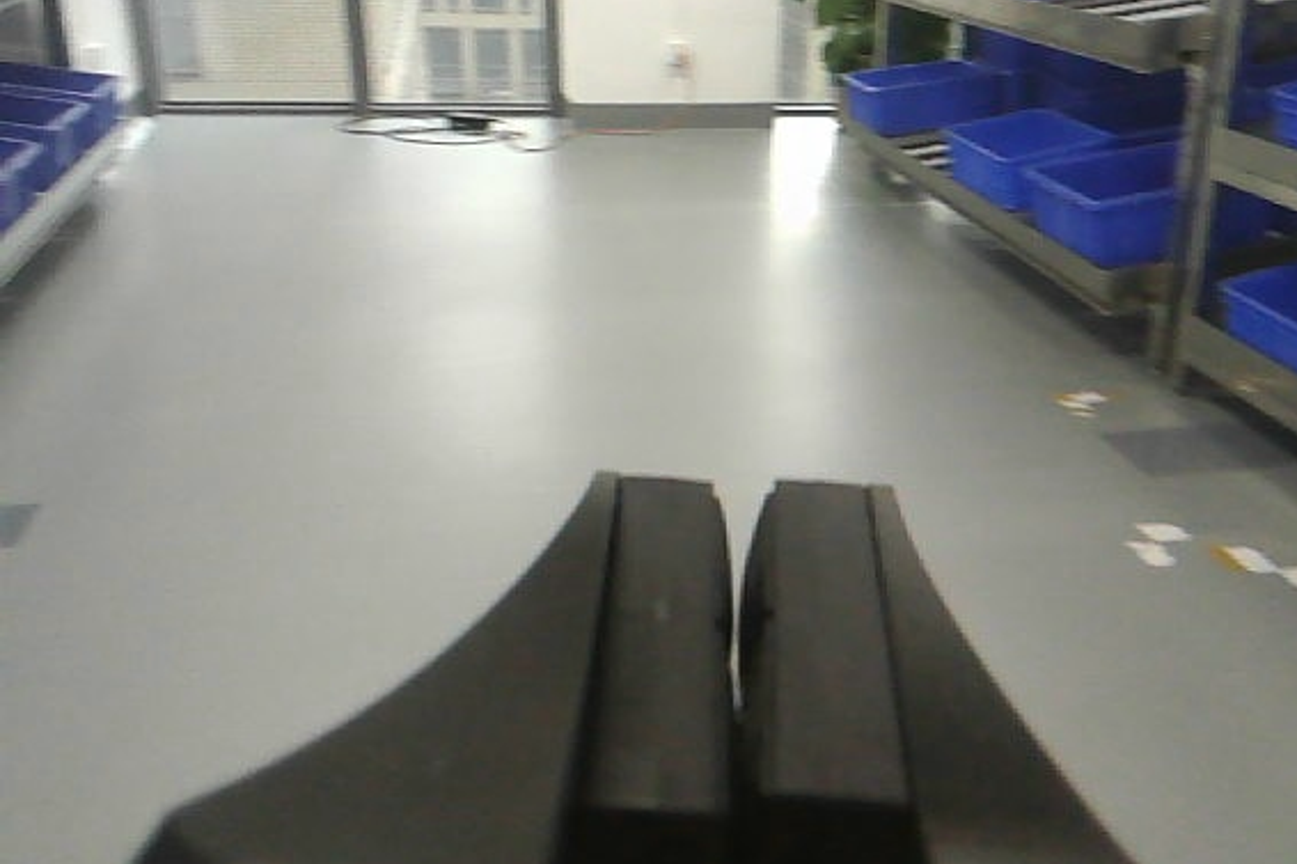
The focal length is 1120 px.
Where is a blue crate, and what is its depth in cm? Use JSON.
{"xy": [1057, 138], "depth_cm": 326.0}
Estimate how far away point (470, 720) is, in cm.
7.9
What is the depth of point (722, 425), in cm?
201.5
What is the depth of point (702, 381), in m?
2.187
